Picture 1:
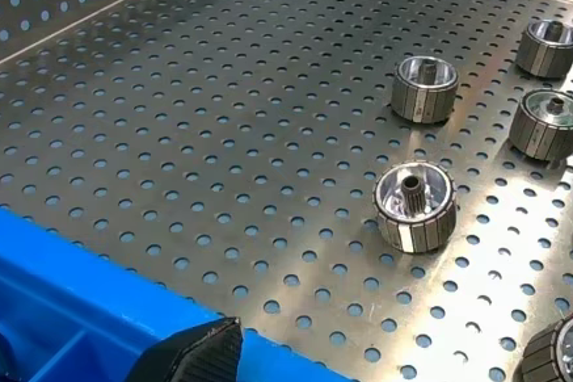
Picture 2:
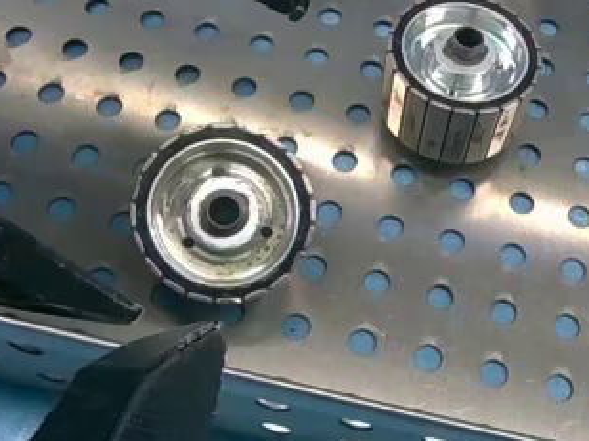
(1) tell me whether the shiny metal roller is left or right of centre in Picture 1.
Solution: Right
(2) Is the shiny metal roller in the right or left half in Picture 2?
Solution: Right
